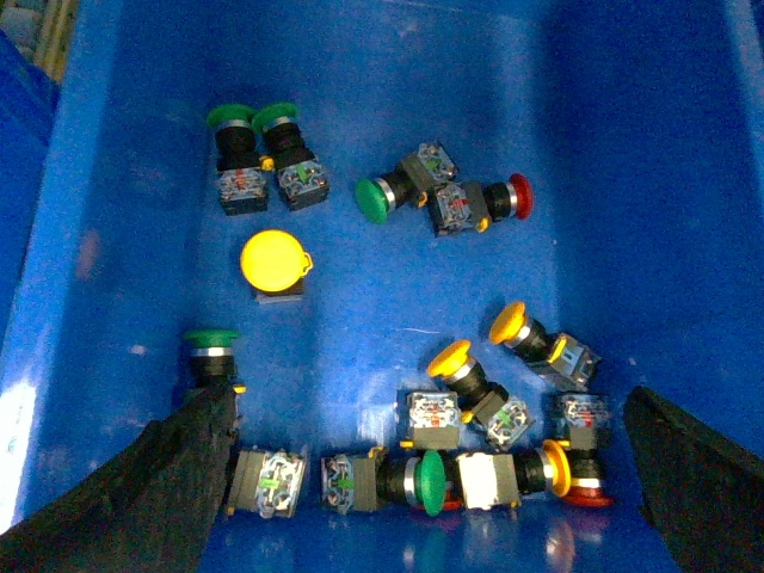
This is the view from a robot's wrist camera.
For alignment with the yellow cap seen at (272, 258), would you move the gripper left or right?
I'm going with left.
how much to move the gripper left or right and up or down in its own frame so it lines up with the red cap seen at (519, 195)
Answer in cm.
Move the gripper 10.2 centimetres to the right and 5.1 centimetres down.
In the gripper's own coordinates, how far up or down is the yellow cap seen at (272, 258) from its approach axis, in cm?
Move the gripper 5.7 centimetres down.
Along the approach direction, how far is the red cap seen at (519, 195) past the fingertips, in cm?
Looks like 28.8 centimetres.
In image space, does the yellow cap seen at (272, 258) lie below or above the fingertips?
In the image, the yellow cap seen at (272, 258) is above the fingertips.
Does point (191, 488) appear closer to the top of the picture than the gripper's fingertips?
No.
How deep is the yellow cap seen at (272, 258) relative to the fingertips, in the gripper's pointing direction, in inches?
Around 7.3 inches forward.
